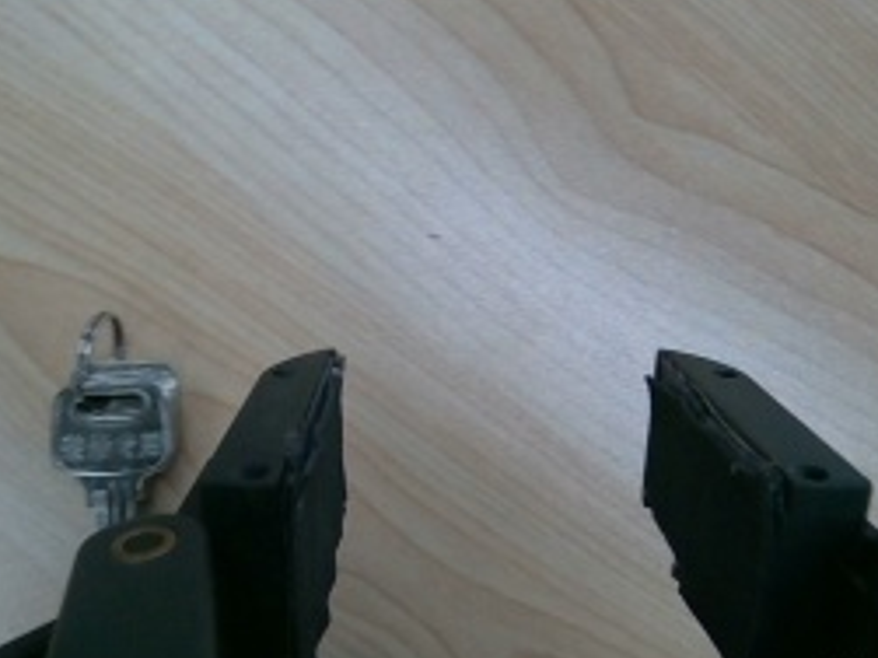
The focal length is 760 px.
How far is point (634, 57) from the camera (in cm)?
18.1
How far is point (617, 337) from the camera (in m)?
0.177
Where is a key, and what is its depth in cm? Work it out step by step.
Pixel: (113, 428)
Edges: (56, 399), (176, 447)
Apparent size = √((176 - 56)² + (447 - 399)²) = 129 px
Actual size ≈ 2.6 cm
Distance = focal length · actual size / apparent size = 760 · 2.6 / 129 = 15.3 cm
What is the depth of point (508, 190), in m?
0.178
